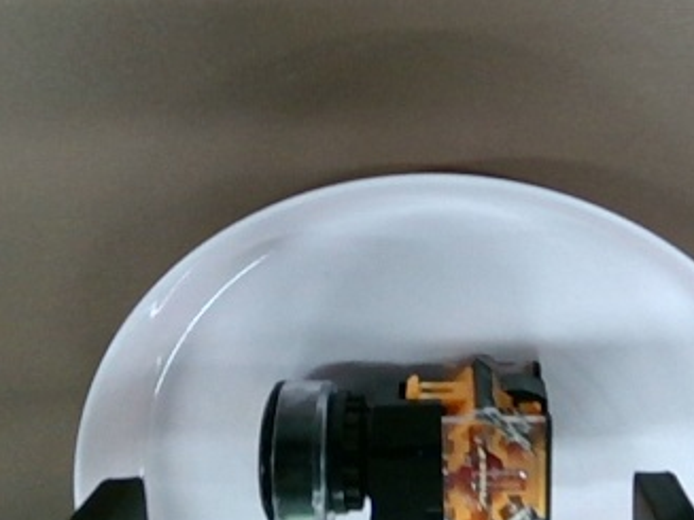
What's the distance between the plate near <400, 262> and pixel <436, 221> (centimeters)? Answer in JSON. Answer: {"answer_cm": 1.4}
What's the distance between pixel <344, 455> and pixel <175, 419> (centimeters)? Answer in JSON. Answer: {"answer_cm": 5.4}
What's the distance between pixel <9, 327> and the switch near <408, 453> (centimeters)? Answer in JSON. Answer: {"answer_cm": 11.2}
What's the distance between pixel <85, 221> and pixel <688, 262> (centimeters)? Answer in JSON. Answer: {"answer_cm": 14.6}
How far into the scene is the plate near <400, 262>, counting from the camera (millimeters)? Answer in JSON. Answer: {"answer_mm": 199}
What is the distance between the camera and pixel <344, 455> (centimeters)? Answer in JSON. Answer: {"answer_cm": 19.3}
